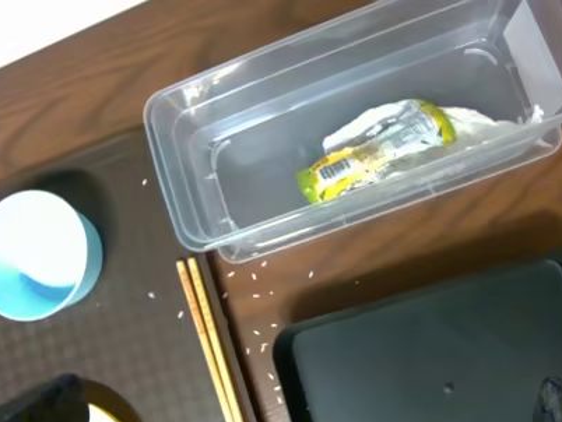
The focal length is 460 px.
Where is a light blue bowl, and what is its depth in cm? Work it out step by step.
Position in the image: (37, 252)
Endpoints: (6, 199), (61, 309)
Span in the image = sqrt((61 - 6)^2 + (309 - 199)^2) = 123 px
Physical span ≈ 11.5 cm
Distance = focal length * physical span / span in the image = 460 * 11.5 / 123 = 43.0 cm
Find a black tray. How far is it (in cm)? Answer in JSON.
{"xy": [118, 340], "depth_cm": 44.1}
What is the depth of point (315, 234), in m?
0.423
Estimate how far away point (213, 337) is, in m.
0.424
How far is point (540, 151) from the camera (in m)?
0.399
